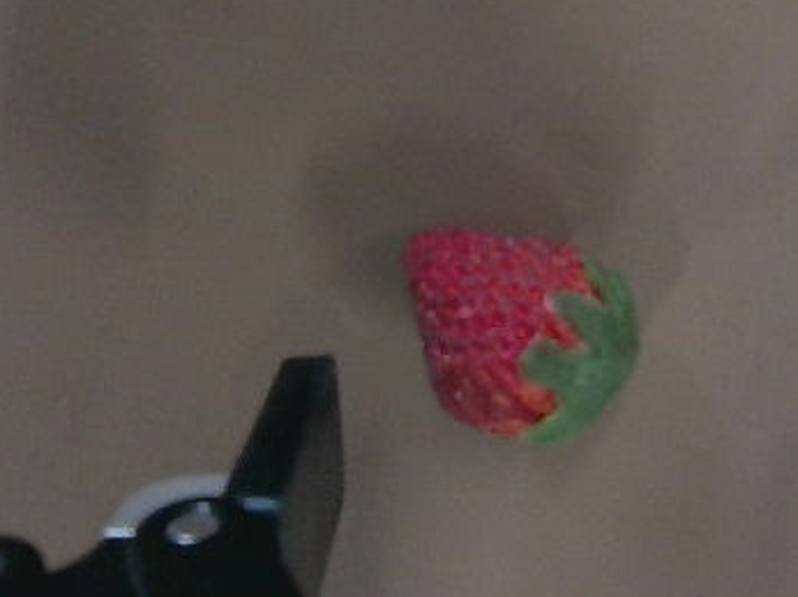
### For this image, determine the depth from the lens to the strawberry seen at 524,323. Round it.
6 inches.

